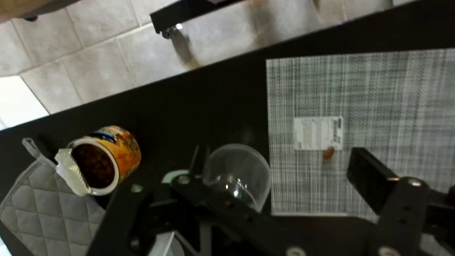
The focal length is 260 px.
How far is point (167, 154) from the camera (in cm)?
40.8
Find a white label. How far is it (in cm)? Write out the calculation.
Position in the image: (318, 131)
Endpoints: (294, 133), (342, 133)
Size in pixels = 342 - 294 = 48 px
Physical size ~ 6.1 cm
Depth = focal length * physical size / size in pixels = 260 * 6.1 / 48 = 33.0 cm
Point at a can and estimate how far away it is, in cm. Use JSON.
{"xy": [101, 156], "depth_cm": 38.9}
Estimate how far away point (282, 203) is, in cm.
39.3
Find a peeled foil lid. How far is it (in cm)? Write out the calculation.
Position in the image: (68, 171)
Endpoints: (59, 149), (81, 196)
Size in pixels = sqrt((81 - 59)**2 + (196 - 149)**2) = 52 px
Physical size ~ 7.5 cm
Depth = focal length * physical size / size in pixels = 260 * 7.5 / 52 = 37.5 cm
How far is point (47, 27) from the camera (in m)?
1.314
